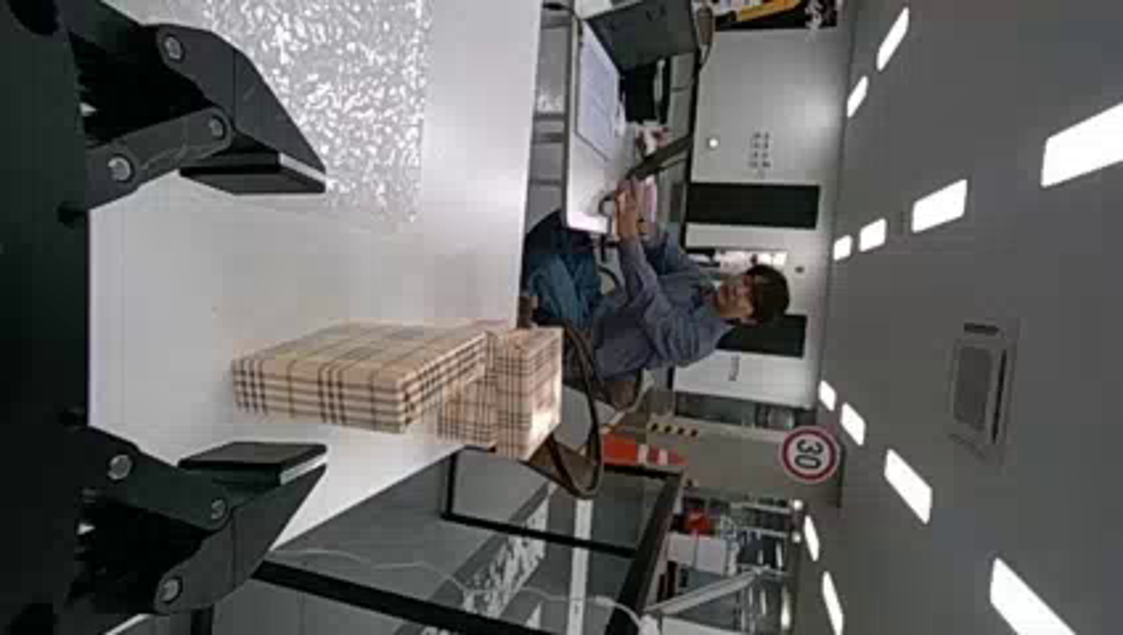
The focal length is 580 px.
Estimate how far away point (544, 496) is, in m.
3.68
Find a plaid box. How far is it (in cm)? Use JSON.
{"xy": [361, 377], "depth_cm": 28.8}
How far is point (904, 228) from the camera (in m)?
5.81
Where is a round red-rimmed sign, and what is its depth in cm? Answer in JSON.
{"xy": [809, 451], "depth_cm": 461.0}
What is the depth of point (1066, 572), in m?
2.73
